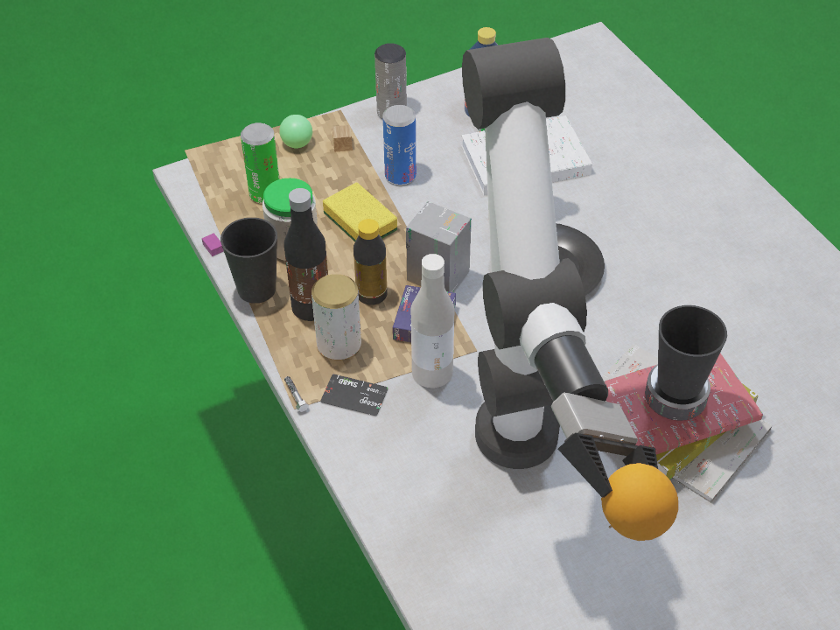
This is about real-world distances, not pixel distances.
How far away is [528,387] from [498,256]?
7.48 inches

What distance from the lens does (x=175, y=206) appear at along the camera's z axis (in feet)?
6.73

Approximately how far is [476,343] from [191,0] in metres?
2.21

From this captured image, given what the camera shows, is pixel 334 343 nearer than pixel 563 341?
No

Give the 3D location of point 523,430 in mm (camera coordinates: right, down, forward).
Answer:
(140, 156, 1675)

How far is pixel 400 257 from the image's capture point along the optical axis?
1.97 meters

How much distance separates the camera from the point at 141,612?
7.760 feet

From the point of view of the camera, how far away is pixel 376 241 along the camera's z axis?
1.82 m

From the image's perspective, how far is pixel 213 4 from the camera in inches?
144.37

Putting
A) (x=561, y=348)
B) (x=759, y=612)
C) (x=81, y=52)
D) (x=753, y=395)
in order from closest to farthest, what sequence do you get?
(x=561, y=348)
(x=759, y=612)
(x=753, y=395)
(x=81, y=52)

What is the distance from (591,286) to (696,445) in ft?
1.10

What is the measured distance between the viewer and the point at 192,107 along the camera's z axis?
11.011ft

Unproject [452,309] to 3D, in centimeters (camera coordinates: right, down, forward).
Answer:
(4.5, -0.8, 170.4)

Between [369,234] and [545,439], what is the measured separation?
39.1 cm

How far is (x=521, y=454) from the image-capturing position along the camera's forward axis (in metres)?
1.68

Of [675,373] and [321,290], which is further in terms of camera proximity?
[321,290]

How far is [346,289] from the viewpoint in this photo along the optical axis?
1.76m

